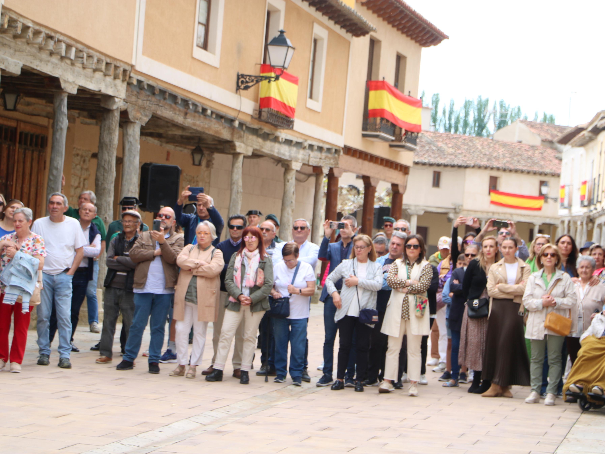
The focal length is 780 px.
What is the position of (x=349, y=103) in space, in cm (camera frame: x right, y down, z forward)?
(120, -313, 1980)

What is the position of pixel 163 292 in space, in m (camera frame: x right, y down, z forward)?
(-1.49, 0.70, 8.41)

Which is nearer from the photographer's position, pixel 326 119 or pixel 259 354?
pixel 259 354

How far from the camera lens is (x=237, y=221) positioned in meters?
8.69

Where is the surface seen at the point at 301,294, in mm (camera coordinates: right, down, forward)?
(-14, 723, 8352)

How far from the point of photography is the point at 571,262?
870 cm

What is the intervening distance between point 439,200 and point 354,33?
26.5 metres

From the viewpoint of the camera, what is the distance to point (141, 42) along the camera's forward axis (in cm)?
1218

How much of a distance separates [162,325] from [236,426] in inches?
99.0

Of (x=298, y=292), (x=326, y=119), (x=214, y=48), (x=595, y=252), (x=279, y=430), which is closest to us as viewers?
(x=279, y=430)

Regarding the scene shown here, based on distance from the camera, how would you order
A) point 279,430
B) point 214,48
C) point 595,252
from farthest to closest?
point 214,48 > point 595,252 > point 279,430

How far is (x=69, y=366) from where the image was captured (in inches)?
318

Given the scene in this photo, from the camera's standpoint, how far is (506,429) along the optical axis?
6.63 m

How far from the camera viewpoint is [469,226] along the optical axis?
371 inches

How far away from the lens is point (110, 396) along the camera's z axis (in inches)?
271

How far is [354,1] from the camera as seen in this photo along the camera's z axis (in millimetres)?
19222

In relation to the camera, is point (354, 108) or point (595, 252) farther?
point (354, 108)

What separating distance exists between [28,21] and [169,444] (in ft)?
20.2

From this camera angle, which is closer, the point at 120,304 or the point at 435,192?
the point at 120,304

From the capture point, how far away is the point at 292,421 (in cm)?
652

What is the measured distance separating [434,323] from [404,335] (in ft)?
4.99

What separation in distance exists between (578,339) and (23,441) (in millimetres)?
5846

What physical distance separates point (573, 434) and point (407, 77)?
57.0ft
